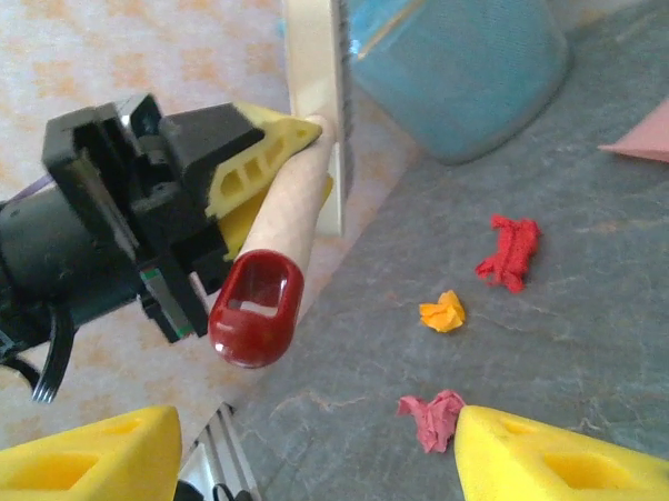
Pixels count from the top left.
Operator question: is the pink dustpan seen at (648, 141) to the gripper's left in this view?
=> Nope
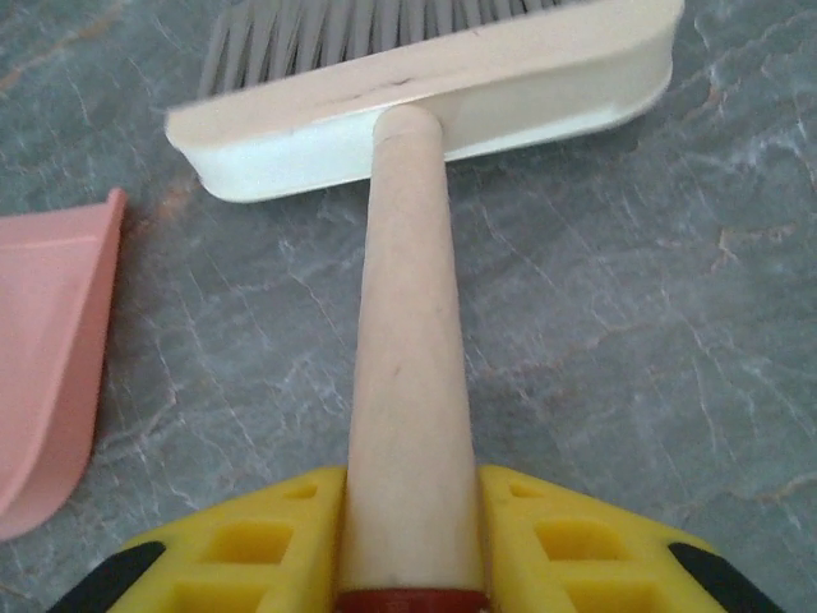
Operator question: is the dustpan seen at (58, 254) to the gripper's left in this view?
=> Yep
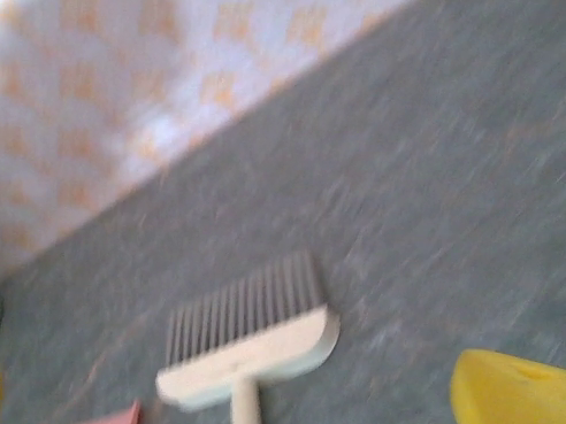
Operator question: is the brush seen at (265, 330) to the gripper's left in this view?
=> Nope
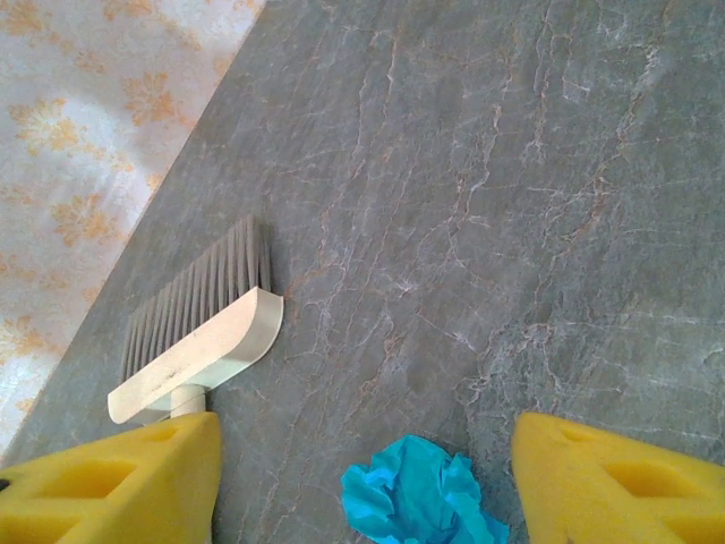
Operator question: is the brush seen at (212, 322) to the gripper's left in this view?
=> Yep
